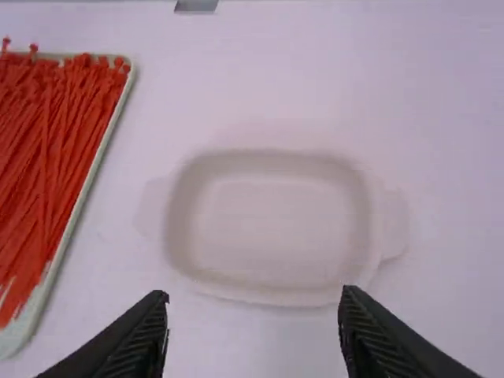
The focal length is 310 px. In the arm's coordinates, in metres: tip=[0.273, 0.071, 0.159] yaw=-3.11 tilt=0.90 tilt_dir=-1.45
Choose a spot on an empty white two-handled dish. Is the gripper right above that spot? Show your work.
Empty white two-handled dish: at (272, 224)
Going straight down, the gripper lands at: (283, 326)
Offset right in the picture ≈ -0.006 m
Offset up in the picture ≈ 0.092 m
Picture right, in the arm's axes = (cos(yaw), sin(yaw)) = (cos(-3.11), sin(-3.11)) = (-1.000, -0.032)
Picture up, in the arm's axes = (-sin(yaw), cos(yaw)) = (0.032, -1.000)
Move = offset right × picture right + offset up × picture up = -0.006 × (-1.000, -0.032) + 0.092 × (0.032, -1.000) = (0.009, -0.092) m
Goal = tip + move = (0.273, 0.071) + (0.009, -0.092) = (0.282, -0.021) m
Distance to move = √(0.009² + (-0.092)²) = 0.092 m
Lined up (within 0.02 m)? 0.092 ≥ 0.02, so no
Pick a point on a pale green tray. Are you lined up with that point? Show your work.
Pale green tray: at (75, 213)
Going straight down, the gripper lands at: (283, 326)
Offset right in the picture ≈ -0.217 m
Offset up in the picture ≈ 0.114 m
Picture right, in the arm's axes = (cos(yaw), sin(yaw)) = (cos(-3.11), sin(-3.11)) = (-1.000, -0.032)
Picture up, in the arm's axes = (-sin(yaw), cos(yaw)) = (0.032, -1.000)
Move = offset right × picture right + offset up × picture up = -0.217 × (-1.000, -0.032) + 0.114 × (0.032, -1.000) = (0.221, -0.107) m
Goal = tip + move = (0.273, 0.071) + (0.221, -0.107) = (0.494, -0.036) m
Distance to move = √(0.221² + (-0.107)²) = 0.246 m
Lined up (within 0.02 m)? 0.246 ≥ 0.02, so no
